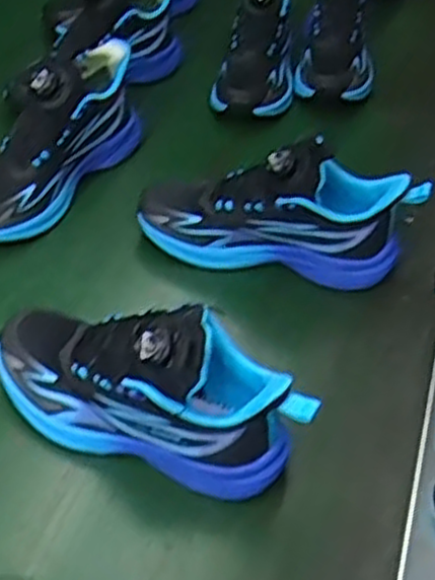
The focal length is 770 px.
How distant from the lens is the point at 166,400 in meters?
0.51

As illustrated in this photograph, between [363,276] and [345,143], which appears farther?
[345,143]

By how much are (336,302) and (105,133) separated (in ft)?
0.94

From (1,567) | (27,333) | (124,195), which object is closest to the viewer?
(1,567)

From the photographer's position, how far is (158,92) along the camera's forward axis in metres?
0.93

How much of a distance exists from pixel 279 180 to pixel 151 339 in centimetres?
21.3

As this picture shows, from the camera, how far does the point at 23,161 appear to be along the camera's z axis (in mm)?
699

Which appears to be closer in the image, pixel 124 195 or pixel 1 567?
pixel 1 567

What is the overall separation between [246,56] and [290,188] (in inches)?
11.07

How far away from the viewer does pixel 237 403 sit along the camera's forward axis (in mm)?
590

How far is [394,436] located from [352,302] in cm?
15.9

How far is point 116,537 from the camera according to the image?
558 millimetres

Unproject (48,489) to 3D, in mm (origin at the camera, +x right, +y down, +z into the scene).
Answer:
(-126, 149, 574)

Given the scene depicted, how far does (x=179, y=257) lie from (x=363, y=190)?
17.7cm

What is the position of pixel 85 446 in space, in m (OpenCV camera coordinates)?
(-0.099, 0.117, 0.576)

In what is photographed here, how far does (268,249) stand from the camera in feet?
2.28

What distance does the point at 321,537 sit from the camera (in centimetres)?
56.1

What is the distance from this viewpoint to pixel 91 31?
31.63 inches

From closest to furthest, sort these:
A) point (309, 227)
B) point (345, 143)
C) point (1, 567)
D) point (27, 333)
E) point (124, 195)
point (1, 567), point (27, 333), point (309, 227), point (124, 195), point (345, 143)

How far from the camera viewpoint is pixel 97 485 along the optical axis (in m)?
0.58

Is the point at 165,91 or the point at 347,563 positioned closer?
the point at 347,563

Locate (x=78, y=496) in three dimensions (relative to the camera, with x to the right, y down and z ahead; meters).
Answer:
(-0.104, 0.154, 0.576)

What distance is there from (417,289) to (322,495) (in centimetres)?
25.0
